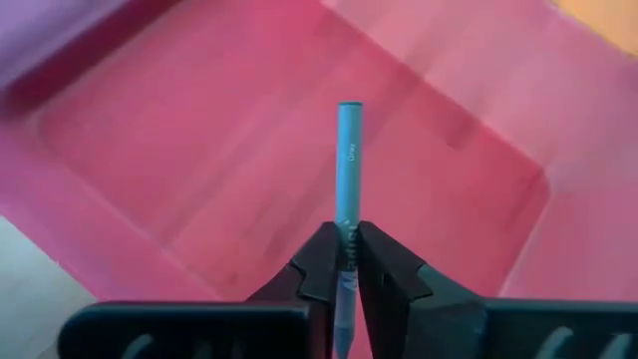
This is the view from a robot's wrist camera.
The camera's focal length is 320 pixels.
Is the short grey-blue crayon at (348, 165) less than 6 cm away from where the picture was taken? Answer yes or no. no
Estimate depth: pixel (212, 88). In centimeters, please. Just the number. 17.4
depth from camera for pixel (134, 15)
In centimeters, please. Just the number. 17.2
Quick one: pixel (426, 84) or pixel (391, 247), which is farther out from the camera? pixel (426, 84)
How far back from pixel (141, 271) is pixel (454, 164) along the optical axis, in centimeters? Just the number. 3.7
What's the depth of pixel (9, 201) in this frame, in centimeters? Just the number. 14.4
